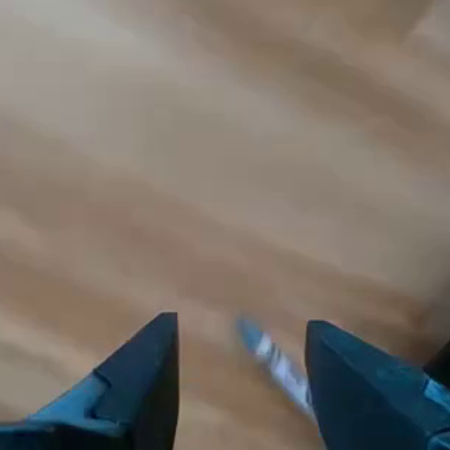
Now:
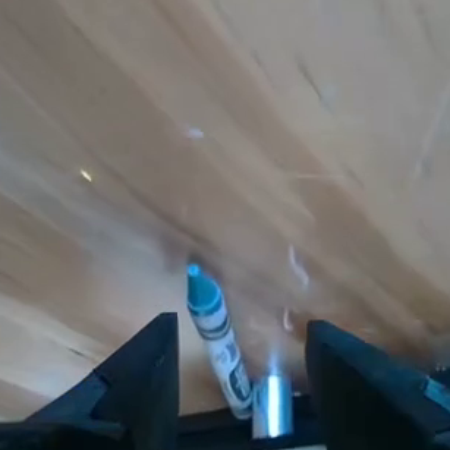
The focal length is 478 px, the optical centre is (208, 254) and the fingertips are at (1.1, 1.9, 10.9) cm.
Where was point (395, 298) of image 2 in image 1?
[396, 310]
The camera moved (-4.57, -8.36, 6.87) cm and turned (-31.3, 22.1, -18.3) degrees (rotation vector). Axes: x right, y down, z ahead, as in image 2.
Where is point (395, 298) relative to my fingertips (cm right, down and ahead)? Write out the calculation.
Match in image 1: (396, 310)
Lens distortion: small
Without the rotation = (396, 310) rotated by (31.3, -22.1, 18.3) degrees = (223, 71)
Disparity in y = 71 - 298 = -227 px
Pixels from centre = 71 - 254 = -183 px
Depth = (focal length * move down - pixels from centre * move ahead) / disparity = (478 * (-8.36) - (-183) * 6.87) / (-227) = (-3996.08 - (-1257.21)) / (-227) = -2738.87 / (-227) = 12.1 cm
Right of the camera = (x - centre x) * depth / focal length = (395 - 208) * 12.1 / 478 = 4.7 cm
Down from the camera = (y - centre y) * depth / focal length = (298 - 254) * 12.1 / 478 = 1.1 cm
From the fingertips = (right, down, depth) - fingertips = (4.7, 1.1, 12.1) - (1.1, 1.9, 10.9) = (3.6, -0.8, 1.2) cm
Is that point where the fingertips would close? maybe
